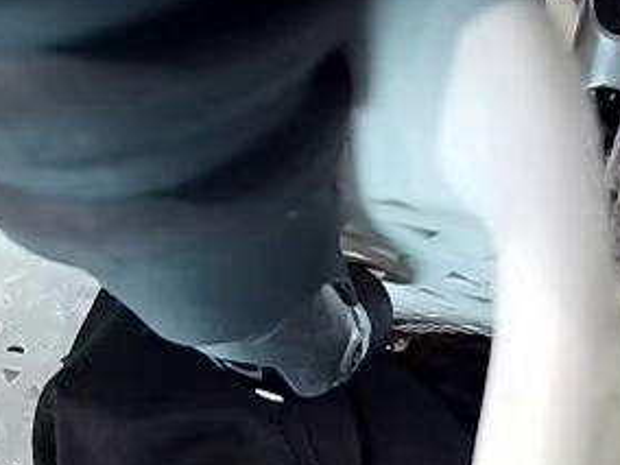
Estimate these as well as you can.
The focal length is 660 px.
* **lens-to-point at (463, 60) distance (cm):** 6
* **the point at (293, 326) distance from lens (cm):** 9
* **farther from camera (the point at (614, 114) vs the point at (402, 25)):** point at (614, 114)
